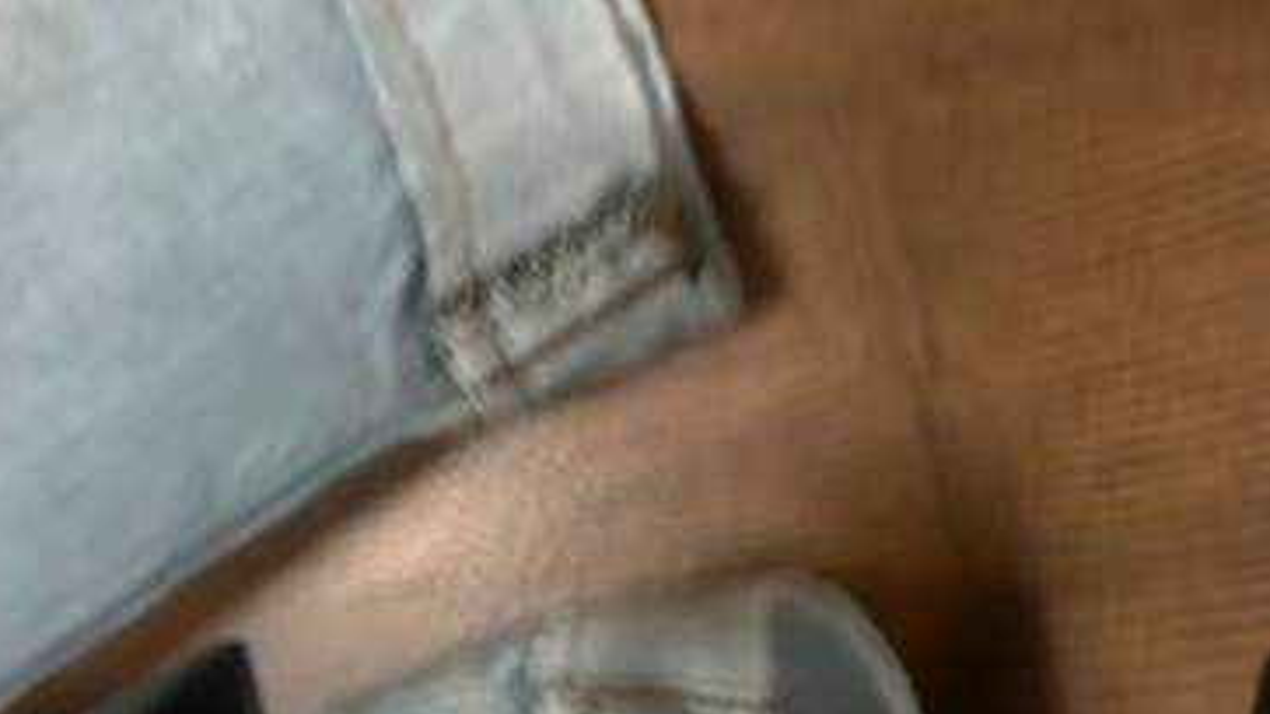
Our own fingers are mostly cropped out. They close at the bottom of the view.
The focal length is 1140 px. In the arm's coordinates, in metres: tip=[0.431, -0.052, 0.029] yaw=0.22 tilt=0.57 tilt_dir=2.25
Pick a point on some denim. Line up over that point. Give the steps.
Denim: at (190, 197)
Spot straight below the gripper: (869, 614)
Gap right in the picture: about -0.102 m
Gap up in the picture: about 0.052 m
Picture right, in the arm's axes = (cos(yaw), sin(yaw)) = (cos(0.22), sin(0.22)) = (0.976, 0.218)
Picture up, in the arm's axes = (-sin(yaw), cos(yaw)) = (-0.218, 0.976)
Move = gap right * picture right + gap up * picture up = -0.102 * (0.976, 0.218) + 0.052 * (-0.218, 0.976) = (-0.111, 0.029) m
Target = tip + move = (0.431, -0.052) + (-0.111, 0.029) = (0.320, -0.023) m
Distance to move = sqrt((-0.111)^2 + 0.029^2) = 0.115 m
Lined up before the move (within 0.02 m)? 0.115 >= 0.02, so no
